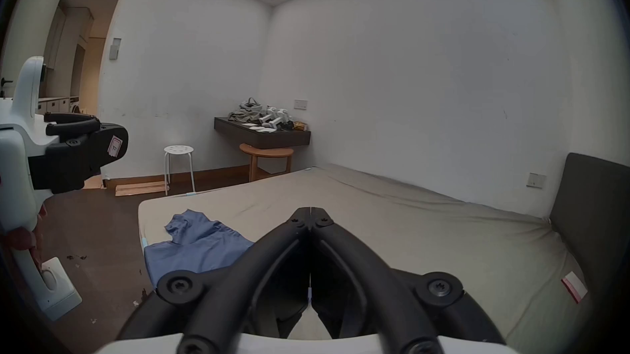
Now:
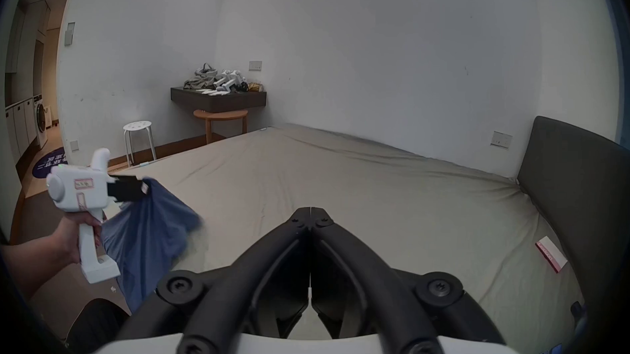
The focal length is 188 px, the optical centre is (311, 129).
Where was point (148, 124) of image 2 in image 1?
[190, 149]
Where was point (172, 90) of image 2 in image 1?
[216, 119]
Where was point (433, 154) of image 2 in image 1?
[471, 198]
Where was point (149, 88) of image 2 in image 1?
[193, 116]
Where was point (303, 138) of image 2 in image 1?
[348, 181]
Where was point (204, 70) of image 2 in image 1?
[249, 104]
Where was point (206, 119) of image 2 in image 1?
[253, 155]
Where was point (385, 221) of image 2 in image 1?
[430, 266]
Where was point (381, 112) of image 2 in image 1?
[424, 158]
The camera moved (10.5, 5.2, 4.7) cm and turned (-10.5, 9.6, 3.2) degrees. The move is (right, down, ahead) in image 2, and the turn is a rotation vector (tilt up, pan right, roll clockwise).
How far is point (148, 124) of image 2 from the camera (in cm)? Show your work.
In image 1: (190, 149)
Lens distortion: too large to triangulate
Depth ≈ 135.9 cm
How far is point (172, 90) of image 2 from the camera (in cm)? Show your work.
In image 1: (216, 119)
Lens distortion: too large to triangulate
Depth ≈ 165.6 cm
